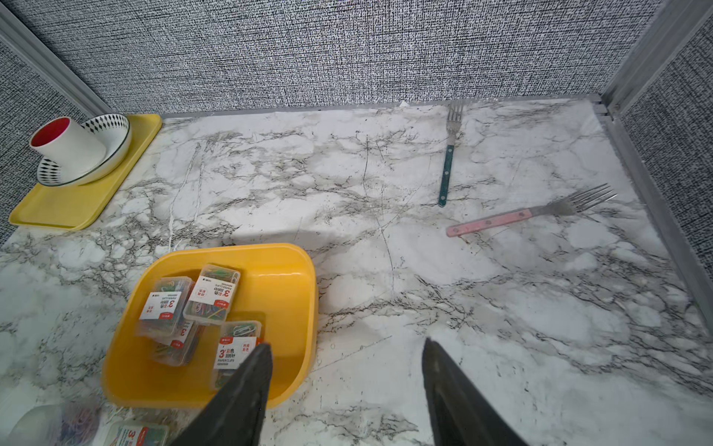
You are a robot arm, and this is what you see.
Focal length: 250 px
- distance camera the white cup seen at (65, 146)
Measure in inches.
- Somewhere near 19.4 in.
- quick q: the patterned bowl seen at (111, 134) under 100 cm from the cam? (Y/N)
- Y
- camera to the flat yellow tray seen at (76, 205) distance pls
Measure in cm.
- Approximately 52.6 cm.
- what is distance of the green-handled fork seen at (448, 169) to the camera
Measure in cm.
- Roughly 41.6 cm from the viewpoint.
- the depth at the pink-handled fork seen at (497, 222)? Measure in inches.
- 14.2 in.
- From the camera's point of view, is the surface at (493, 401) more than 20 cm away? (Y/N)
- Y
